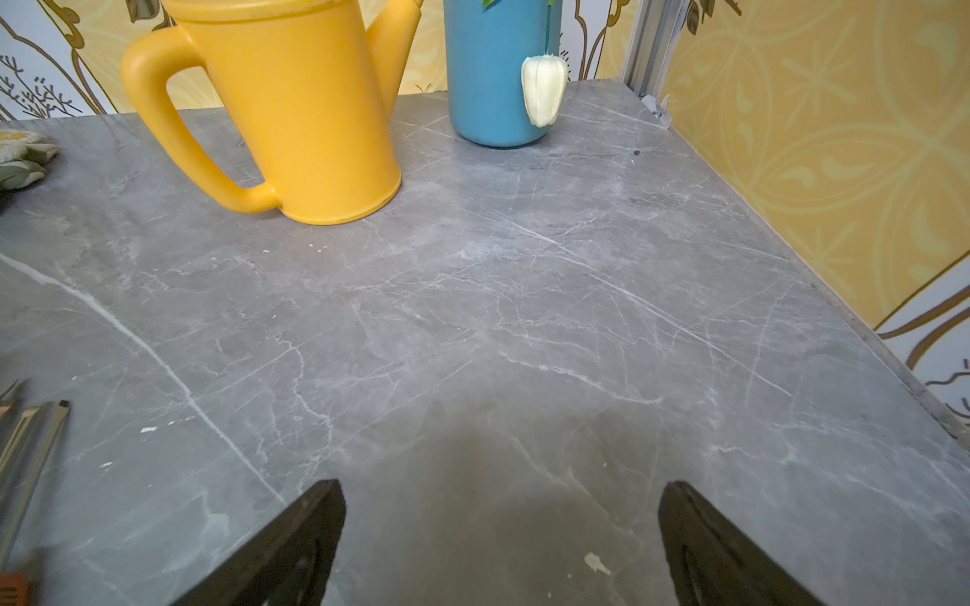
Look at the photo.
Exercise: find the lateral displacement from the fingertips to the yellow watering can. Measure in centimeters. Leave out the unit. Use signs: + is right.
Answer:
-10
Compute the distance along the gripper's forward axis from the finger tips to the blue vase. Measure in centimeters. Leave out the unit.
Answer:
24
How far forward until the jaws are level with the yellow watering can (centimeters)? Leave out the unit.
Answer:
15
